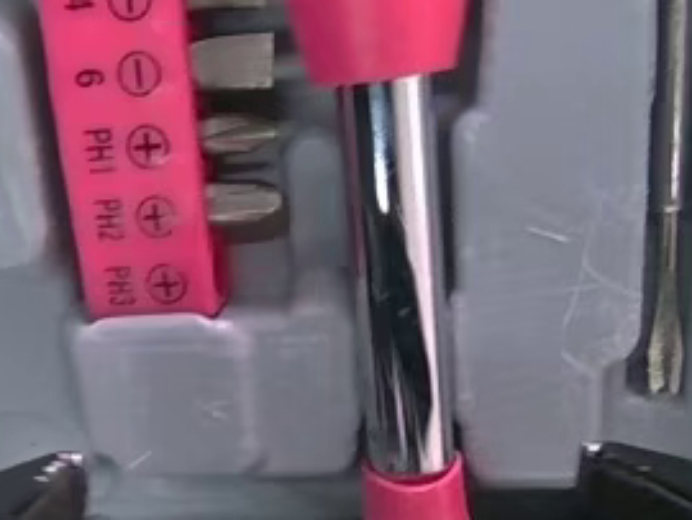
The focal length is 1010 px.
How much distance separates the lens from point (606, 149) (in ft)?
0.353

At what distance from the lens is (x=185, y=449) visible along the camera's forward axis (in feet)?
0.384

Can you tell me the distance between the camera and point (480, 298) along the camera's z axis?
11.4cm

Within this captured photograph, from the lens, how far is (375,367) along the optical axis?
0.112 meters

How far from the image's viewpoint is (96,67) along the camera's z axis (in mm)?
107

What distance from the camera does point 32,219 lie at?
113 millimetres

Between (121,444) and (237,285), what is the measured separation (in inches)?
0.95

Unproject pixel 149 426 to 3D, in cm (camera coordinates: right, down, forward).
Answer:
(-2.3, 2.0, 11.7)

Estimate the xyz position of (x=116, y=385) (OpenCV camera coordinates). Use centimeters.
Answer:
(-2.7, 1.5, 11.6)

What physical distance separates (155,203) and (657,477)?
0.059 meters

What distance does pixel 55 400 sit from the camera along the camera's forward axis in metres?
0.125

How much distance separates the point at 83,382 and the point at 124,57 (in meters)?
0.037

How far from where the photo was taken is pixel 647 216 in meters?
0.111

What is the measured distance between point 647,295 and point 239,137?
1.87 inches

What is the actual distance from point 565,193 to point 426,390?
0.99 inches

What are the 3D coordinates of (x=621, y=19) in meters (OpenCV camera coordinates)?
(0.026, -0.023, 0.104)

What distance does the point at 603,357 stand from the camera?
0.370 ft

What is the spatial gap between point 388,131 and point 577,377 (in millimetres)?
35
